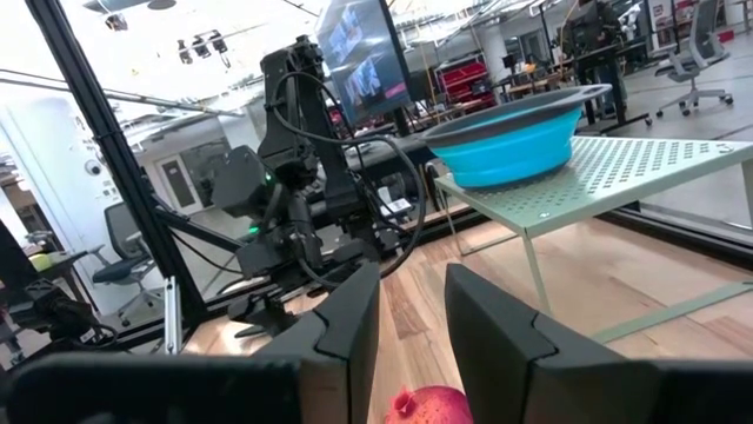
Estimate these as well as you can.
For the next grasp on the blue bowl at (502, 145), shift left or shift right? For the blue bowl at (502, 145), it's right.
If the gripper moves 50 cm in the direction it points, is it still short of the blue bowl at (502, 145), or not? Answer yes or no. no
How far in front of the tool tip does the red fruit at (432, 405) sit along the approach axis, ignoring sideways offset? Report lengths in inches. 3.4 in in the pointing direction.
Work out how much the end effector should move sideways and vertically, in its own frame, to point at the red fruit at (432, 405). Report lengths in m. It's 0.023 m to the right and 0.139 m down.
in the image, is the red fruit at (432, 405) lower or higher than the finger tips In the image, the red fruit at (432, 405) appears lower than the finger tips.
